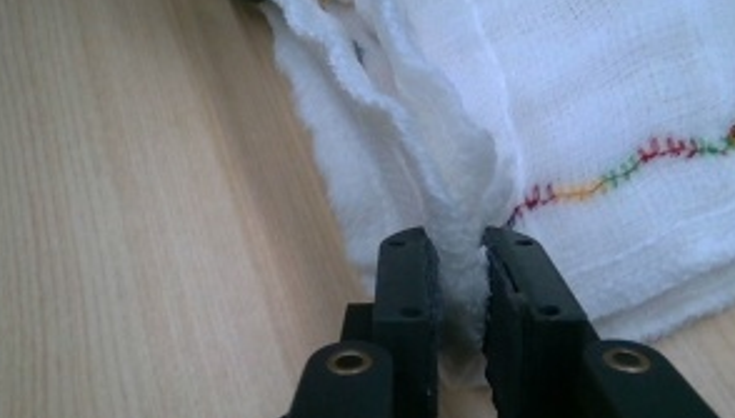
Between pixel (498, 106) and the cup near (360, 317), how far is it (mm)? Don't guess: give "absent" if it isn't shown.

absent

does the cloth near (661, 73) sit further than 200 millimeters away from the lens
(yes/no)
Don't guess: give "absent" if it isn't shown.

no

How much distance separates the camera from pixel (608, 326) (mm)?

101 millimeters

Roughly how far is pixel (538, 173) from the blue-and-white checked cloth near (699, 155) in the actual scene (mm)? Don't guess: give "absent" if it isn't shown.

absent

